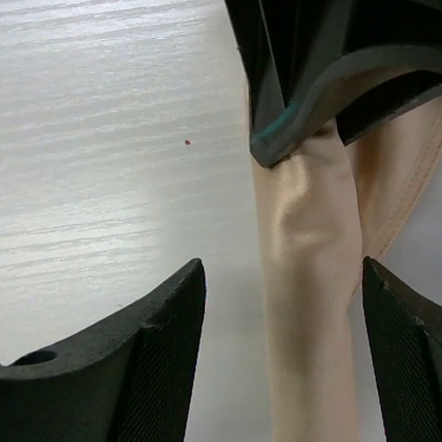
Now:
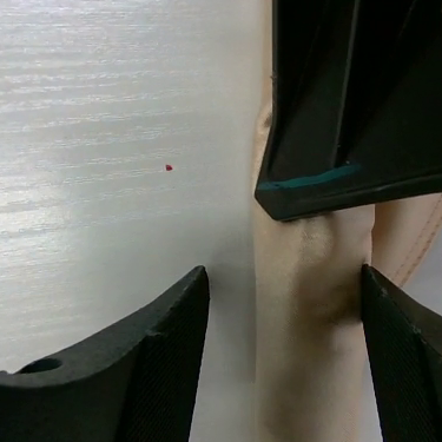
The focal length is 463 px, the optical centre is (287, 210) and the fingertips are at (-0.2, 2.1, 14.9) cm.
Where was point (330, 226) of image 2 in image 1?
[306, 167]
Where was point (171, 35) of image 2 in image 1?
[182, 39]
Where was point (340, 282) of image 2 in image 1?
[326, 236]
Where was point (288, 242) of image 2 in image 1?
[275, 189]
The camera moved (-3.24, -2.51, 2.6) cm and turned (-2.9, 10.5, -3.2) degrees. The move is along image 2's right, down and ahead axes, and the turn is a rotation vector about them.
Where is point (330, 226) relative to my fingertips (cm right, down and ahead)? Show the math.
In image 1: (306, 167)
Lens distortion: small
With the camera's turn undone = (306, 167) rotated by (2.9, -10.5, 3.2) degrees = (224, 141)
Parallax in x = 224 - 330 = -106 px
Pixels from centre = 224 - 287 = -63 px
Depth = (focal length * move right - pixels from centre * move ahead) / parallax = (463 * (-3.24) - (-63) * 2.6) / (-106) = (-1500.12 - (-163.8)) / (-106) = -1336.32 / (-106) = 12.6 cm
Right of the camera = (x - centre x) * depth / focal length = (330 - 287) * 12.6 / 463 = 1.2 cm
Down from the camera = (y - centre y) * depth / focal length = (226 - 210) * 12.6 / 463 = 0.4 cm
Offset = (right, down, depth) - fingertips = (1.2, 0.4, 12.6) - (-0.2, 2.1, 14.9) = (1.4, -1.7, -2.3) cm
Is that point where the fingertips would close? no
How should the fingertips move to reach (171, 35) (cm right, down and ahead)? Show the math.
In image 1: (182, 39)
Lens distortion: small
With the camera's turn undone = (182, 39) rotated by (2.9, -10.5, 3.2) degrees = (96, -8)
Parallax in x = 96 - 171 = -75 px
Pixels from centre = 96 - 287 = -191 px
Depth = (focal length * move right - pixels from centre * move ahead) / parallax = (463 * (-3.24) - (-191) * 2.6) / (-75) = (-1500.12 - (-496.6)) / (-75) = -1003.52 / (-75) = 13.4 cm
Right of the camera = (x - centre x) * depth / focal length = (171 - 287) * 13.4 / 463 = -3.4 cm
Down from the camera = (y - centre y) * depth / focal length = (35 - 210) * 13.4 / 463 = -5.1 cm
Offset = (right, down, depth) - fingertips = (-3.4, -5.1, 13.4) - (-0.2, 2.1, 14.9) = (-3.2, -7.2, -1.5) cm
Is that point where the fingertips would close? no
